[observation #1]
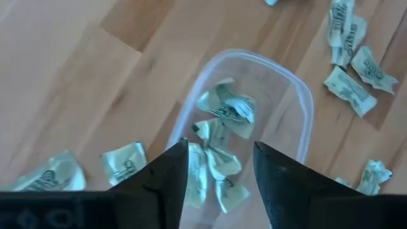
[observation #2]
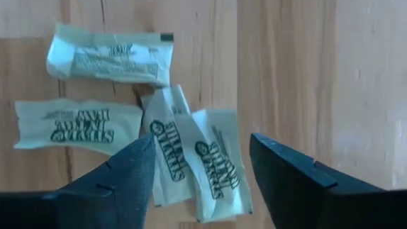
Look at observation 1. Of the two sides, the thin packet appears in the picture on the right.
